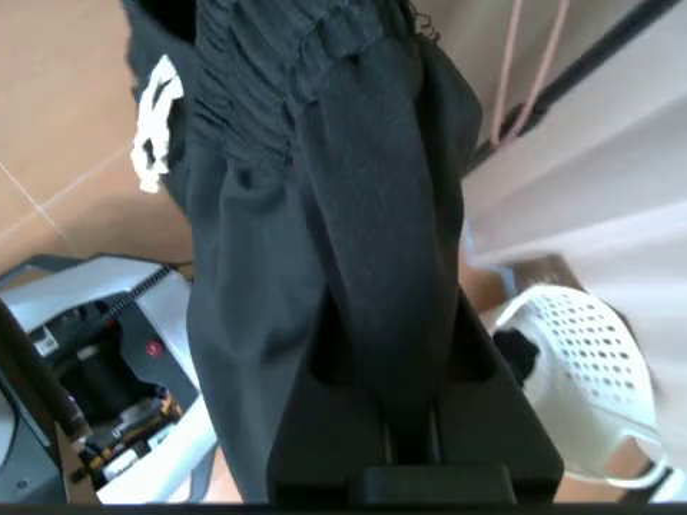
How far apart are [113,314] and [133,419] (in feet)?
0.733

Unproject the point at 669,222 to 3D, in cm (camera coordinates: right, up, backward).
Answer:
(52.2, 5.6, -72.6)

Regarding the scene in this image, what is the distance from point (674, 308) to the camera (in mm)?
858

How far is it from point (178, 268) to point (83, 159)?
48.6 cm

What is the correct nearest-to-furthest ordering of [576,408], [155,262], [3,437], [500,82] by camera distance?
1. [3,437]
2. [500,82]
3. [155,262]
4. [576,408]

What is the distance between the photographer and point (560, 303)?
1152 mm

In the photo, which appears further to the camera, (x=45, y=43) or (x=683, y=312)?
(x=45, y=43)

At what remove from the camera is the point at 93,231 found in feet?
3.912

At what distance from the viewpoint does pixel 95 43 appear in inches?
49.64

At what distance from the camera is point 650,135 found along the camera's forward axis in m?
0.690

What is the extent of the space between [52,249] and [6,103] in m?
0.406

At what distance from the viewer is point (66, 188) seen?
1.196 metres

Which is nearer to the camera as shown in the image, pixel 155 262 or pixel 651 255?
pixel 651 255

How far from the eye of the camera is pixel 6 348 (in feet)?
1.394

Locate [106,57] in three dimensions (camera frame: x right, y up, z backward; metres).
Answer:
(-0.649, 0.548, -1.262)

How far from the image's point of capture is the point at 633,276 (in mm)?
894

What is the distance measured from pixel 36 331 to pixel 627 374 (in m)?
1.299

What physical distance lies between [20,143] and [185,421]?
863 mm

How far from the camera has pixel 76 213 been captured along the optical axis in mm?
1191

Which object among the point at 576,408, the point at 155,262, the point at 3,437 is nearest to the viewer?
the point at 3,437

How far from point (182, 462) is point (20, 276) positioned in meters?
0.496

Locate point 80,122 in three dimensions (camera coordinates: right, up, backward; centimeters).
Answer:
(-69.9, 36.1, -122.7)

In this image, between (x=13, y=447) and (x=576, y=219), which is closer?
(x=13, y=447)
